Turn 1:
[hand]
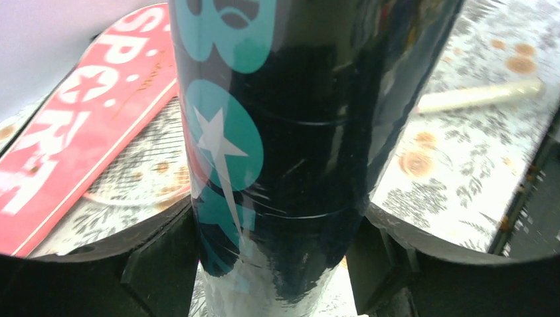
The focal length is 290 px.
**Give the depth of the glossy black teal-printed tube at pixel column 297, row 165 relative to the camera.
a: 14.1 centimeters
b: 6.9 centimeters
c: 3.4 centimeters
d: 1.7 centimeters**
b

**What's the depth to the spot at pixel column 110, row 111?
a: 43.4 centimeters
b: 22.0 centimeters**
a

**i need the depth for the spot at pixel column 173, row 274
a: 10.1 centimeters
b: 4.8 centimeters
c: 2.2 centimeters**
a

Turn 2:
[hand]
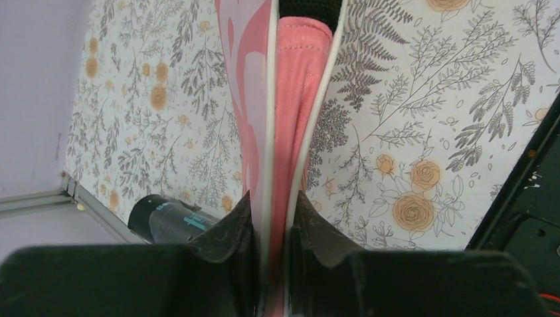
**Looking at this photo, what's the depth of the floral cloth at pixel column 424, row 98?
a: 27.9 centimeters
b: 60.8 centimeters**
a

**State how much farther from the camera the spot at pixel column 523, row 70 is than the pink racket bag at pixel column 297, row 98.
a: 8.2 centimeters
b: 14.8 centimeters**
b

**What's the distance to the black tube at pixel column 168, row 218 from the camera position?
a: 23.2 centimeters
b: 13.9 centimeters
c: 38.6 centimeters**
c

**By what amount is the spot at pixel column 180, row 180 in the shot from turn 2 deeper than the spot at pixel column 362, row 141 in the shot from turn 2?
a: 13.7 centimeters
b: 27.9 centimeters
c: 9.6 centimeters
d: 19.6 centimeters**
a

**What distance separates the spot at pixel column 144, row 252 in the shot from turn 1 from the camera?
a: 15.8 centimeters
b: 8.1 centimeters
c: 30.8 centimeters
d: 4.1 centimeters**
b

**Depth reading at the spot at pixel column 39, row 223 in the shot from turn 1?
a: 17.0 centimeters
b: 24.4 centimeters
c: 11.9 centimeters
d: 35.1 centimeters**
d

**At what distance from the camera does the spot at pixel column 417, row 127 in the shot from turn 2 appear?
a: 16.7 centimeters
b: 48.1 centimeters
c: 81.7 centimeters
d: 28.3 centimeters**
d

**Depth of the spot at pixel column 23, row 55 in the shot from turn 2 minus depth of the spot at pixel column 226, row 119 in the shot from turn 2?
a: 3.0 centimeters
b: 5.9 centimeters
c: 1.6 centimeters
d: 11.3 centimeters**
d

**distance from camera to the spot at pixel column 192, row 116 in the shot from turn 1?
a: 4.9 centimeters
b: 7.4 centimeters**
b

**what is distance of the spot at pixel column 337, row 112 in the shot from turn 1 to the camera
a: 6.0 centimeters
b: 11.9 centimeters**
a

